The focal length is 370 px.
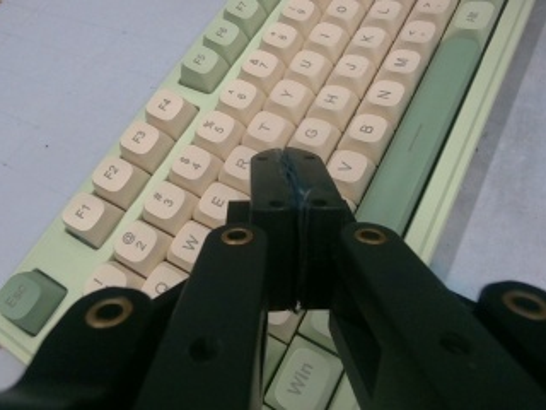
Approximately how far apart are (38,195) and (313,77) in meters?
0.16

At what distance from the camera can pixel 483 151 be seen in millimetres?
165

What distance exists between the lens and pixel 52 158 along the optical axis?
0.21 meters

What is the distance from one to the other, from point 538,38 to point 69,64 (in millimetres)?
284

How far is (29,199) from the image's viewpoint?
0.666ft

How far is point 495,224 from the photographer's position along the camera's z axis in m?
0.15

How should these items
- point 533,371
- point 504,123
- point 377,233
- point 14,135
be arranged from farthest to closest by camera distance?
point 14,135
point 504,123
point 377,233
point 533,371

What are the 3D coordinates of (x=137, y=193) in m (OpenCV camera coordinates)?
(-0.056, -0.005, 0.152)

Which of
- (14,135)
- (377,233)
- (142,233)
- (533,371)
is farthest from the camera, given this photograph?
(14,135)

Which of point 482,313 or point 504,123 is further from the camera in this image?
point 504,123

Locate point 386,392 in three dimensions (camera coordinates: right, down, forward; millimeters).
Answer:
(19, 31, 61)

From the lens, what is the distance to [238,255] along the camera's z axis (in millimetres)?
72

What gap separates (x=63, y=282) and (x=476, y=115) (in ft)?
0.58

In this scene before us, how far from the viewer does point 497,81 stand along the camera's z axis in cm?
15.7

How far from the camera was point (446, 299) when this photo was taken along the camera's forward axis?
0.201ft

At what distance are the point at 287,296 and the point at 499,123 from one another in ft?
0.46

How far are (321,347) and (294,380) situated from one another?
0.01 m

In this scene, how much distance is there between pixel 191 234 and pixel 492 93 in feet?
0.44

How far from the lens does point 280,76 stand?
168mm

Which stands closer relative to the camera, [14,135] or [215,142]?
[215,142]

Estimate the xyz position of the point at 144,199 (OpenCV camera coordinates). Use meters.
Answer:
(-0.053, -0.002, 0.150)

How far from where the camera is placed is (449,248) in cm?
14.9

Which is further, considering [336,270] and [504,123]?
[504,123]
